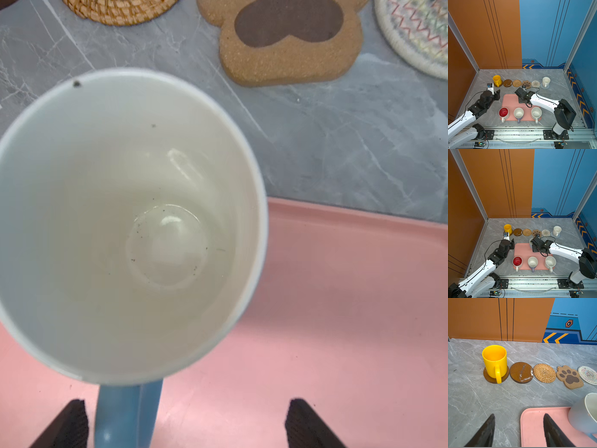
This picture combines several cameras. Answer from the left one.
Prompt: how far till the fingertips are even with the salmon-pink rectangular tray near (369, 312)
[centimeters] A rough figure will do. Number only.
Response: 8

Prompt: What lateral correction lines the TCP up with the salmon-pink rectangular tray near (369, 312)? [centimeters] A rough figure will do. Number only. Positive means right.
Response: 11

